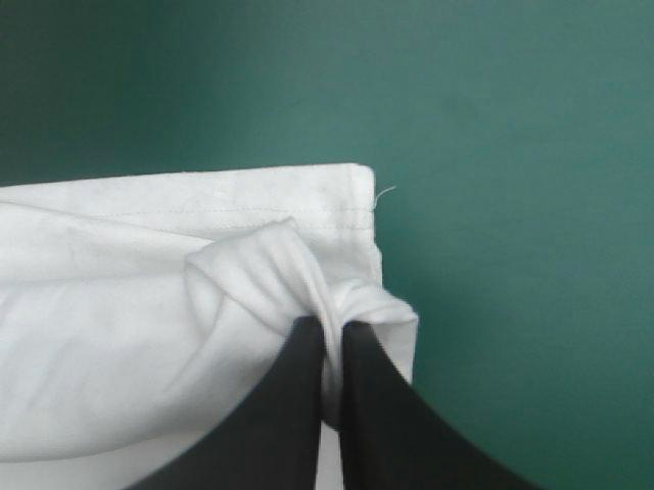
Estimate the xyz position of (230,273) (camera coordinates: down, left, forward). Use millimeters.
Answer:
(14, 27, 140)

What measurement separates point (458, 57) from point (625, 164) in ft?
0.240

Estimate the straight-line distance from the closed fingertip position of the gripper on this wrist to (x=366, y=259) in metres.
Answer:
0.067

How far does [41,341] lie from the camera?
16.7cm

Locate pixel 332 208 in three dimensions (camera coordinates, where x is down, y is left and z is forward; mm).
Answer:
(-5, -3, 187)

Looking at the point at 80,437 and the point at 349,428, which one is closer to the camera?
the point at 349,428

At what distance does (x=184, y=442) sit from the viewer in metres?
0.168

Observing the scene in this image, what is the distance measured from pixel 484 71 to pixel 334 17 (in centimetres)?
6.1

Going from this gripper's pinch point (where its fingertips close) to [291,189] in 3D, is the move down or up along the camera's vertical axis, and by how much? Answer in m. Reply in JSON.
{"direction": "up", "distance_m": 0.044}

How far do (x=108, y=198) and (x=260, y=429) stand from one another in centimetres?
14.8

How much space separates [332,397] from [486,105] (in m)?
0.128

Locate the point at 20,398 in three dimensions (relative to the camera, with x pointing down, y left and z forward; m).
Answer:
(0.057, 0.098, 0.164)

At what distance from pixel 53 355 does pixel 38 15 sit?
0.443 feet

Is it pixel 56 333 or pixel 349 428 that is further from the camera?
pixel 56 333

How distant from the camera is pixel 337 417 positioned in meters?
0.110

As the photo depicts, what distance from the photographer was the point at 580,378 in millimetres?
187

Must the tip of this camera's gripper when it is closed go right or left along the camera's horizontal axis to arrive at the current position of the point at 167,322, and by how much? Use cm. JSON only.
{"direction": "left", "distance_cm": 5.0}

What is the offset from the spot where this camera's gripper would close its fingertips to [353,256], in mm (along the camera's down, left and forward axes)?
(-19, -9, 63)

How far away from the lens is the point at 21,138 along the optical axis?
7.99 inches

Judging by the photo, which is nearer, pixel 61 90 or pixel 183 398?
pixel 183 398

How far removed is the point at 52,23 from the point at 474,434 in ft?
0.751

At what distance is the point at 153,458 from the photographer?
6.84 inches

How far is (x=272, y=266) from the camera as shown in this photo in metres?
0.137

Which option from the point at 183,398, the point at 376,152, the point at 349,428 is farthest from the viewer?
the point at 376,152

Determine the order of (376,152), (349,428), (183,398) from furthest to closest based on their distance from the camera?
(376,152) → (183,398) → (349,428)

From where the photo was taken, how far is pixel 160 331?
6.15 inches

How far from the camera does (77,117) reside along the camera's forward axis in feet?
0.661
